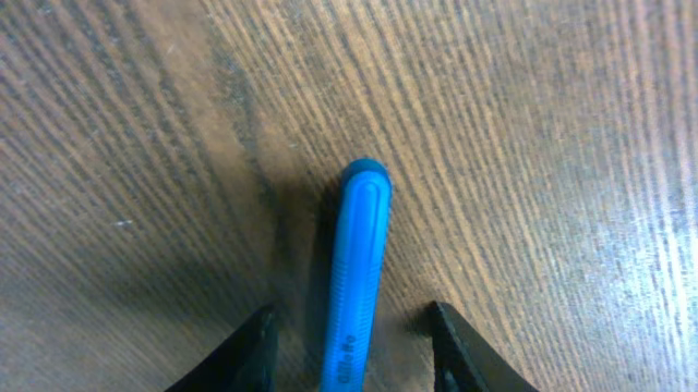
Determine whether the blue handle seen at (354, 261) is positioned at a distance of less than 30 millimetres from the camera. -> No
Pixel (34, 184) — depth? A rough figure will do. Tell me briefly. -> Along the camera's viewing axis, pixel (34, 184) is 83 millimetres out.
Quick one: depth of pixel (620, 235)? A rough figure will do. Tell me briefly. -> Judging by eye, pixel (620, 235) is 85 millimetres from the camera.
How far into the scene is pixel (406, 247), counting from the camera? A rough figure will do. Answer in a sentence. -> The estimated depth of pixel (406, 247) from the camera is 88 millimetres.
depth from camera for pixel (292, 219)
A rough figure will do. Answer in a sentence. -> From where the picture was taken, pixel (292, 219) is about 85 millimetres away.
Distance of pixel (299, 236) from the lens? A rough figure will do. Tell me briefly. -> The scene depth at pixel (299, 236) is 87 millimetres.
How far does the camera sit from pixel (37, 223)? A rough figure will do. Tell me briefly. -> Pixel (37, 223) sits 88 millimetres from the camera.
